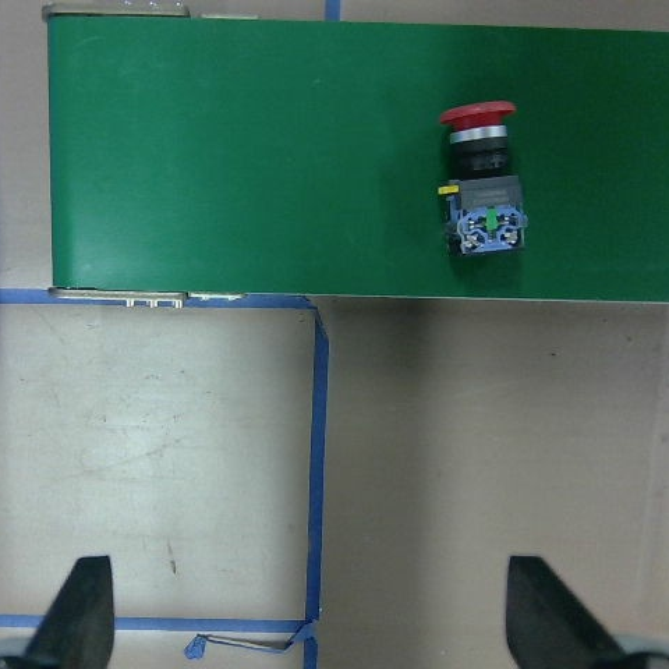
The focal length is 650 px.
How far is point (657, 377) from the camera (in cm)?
45.3
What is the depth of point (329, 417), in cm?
45.6
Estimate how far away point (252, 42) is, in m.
0.356
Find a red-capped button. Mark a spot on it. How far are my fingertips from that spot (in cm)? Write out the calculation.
Where the fingertips would meet: pixel (315, 568), depth ~ 16.0 cm
Red-capped button: pixel (480, 114), depth ~ 34.3 cm
Ahead = object depth - fingertip depth = 34.3 - 16.0 = 18.3 cm
Right of the fingertips ~ 10.1 cm
Down from the fingertips ~ -17.6 cm
Distance = sqrt(ahead**2 + right**2 + down**2) = sqrt(18.3**2 + 10.1**2 + (-17.6)**2) = 27.3 cm
